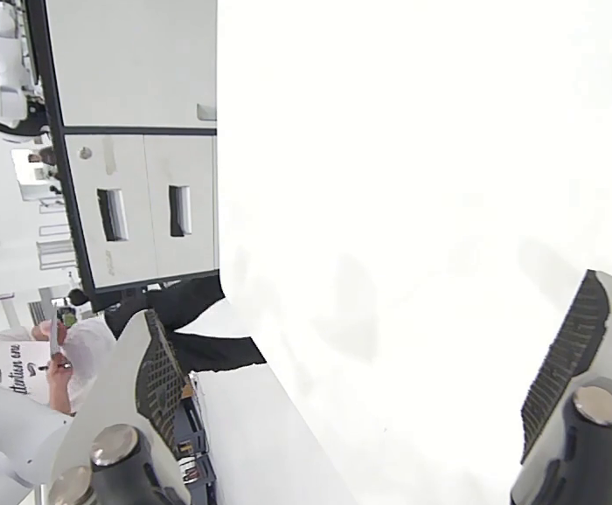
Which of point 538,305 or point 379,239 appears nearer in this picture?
point 538,305

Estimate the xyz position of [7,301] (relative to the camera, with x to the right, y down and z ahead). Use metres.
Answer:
(-4.150, 0.701, 6.435)

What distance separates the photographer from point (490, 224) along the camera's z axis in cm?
23.2

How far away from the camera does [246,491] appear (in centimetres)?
368.3

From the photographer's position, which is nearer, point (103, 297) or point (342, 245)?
point (342, 245)

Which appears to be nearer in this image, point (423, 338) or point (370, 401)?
point (423, 338)

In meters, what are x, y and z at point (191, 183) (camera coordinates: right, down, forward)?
(-0.251, -0.150, 0.983)

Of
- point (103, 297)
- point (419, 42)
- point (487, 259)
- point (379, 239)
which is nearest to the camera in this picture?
point (487, 259)

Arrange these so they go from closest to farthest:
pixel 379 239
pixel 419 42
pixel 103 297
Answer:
pixel 419 42
pixel 379 239
pixel 103 297

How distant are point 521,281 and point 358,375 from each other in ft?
0.707

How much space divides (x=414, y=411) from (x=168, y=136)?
782 mm

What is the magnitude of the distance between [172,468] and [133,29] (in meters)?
0.878

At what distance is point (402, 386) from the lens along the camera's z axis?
0.330 meters

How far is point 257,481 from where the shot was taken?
3.336 meters

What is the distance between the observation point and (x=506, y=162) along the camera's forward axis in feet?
0.712

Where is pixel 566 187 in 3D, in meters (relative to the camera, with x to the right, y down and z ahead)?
(0.125, -0.033, 0.186)

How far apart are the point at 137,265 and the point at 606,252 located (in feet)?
3.325

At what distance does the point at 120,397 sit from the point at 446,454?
270 millimetres

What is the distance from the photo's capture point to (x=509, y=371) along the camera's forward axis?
23.0 centimetres

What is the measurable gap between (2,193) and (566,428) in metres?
7.042

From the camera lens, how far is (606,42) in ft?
0.531

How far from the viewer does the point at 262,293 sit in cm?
58.9

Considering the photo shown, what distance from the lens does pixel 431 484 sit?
12.21 inches
